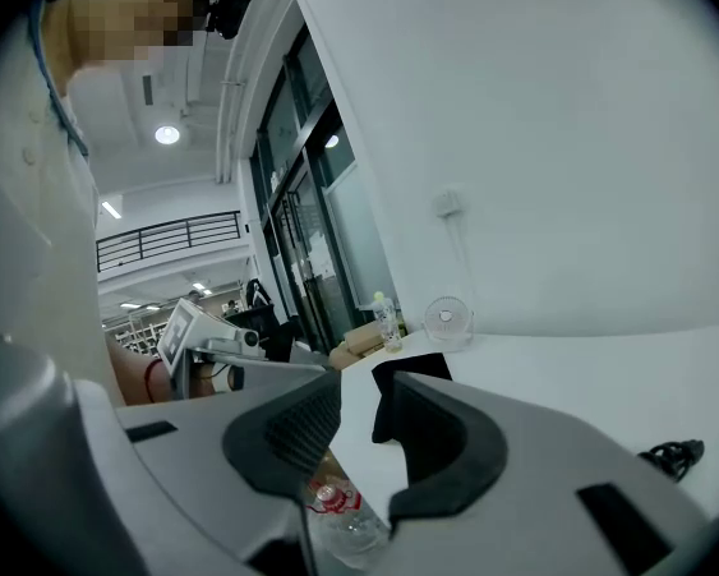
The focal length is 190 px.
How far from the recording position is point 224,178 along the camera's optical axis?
395.4 centimetres

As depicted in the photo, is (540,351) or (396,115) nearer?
(540,351)

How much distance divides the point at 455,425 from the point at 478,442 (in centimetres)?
1.5

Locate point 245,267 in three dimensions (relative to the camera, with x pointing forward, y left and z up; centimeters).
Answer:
(438.6, 280.5, 48.5)

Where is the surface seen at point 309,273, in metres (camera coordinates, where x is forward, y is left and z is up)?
(2.507, 0.660, 0.184)

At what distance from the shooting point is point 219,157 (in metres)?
3.301

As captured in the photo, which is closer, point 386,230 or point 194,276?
point 386,230

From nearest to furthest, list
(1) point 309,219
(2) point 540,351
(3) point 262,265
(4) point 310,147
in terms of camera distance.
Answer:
(2) point 540,351 < (4) point 310,147 < (1) point 309,219 < (3) point 262,265

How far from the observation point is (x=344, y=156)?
1551mm

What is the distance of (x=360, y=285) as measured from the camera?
1.818 m

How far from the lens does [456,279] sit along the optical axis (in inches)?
28.21

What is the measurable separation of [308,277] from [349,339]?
1.743 meters

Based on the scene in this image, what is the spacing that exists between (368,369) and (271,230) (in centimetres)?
361.1

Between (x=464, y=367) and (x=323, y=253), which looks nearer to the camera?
(x=464, y=367)

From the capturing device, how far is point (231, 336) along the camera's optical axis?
0.184m

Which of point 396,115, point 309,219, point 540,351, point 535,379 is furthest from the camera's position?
point 309,219

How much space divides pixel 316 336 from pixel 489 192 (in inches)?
118.44

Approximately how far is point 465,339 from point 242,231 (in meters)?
5.101

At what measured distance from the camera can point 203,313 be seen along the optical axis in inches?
6.13

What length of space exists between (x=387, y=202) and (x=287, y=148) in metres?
2.480

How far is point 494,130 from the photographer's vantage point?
16.86 inches

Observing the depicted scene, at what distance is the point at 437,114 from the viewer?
54.6 centimetres

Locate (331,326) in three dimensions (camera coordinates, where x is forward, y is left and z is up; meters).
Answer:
(2.568, 0.381, -0.518)
